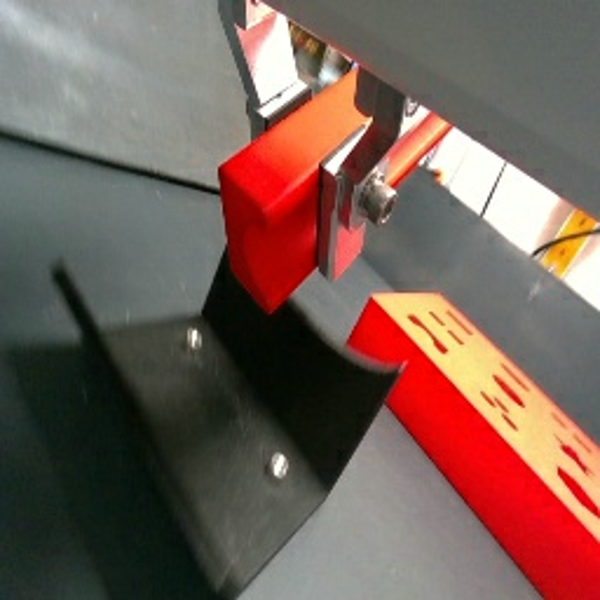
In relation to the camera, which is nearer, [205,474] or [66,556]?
[66,556]

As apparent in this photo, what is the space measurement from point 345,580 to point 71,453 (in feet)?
0.43

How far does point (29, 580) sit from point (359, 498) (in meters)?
0.17

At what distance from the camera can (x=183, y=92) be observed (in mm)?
413

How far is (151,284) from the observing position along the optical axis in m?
0.25

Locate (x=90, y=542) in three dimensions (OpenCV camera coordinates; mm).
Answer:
(-72, 64, 128)

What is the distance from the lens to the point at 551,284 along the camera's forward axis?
50.8cm

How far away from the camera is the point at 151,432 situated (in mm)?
163

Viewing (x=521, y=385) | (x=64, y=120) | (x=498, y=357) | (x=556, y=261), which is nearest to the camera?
(x=64, y=120)

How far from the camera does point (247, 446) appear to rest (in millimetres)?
189

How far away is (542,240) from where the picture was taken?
57.5 centimetres

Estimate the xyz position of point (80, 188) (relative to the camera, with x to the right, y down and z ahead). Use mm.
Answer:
(-166, -65, 283)

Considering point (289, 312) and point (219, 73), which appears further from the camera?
point (219, 73)

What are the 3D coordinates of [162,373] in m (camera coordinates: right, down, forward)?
(-0.068, 0.029, 0.191)

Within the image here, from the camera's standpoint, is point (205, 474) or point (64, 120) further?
point (64, 120)

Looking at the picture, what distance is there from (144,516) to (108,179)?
24.9 centimetres

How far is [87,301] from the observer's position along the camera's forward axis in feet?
0.68

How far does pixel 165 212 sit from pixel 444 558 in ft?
0.99

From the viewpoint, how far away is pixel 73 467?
0.14 metres

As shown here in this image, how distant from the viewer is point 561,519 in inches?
9.73

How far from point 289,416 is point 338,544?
0.06m

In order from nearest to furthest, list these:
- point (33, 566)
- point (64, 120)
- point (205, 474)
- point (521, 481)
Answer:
point (33, 566), point (205, 474), point (521, 481), point (64, 120)

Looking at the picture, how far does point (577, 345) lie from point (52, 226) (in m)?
0.60
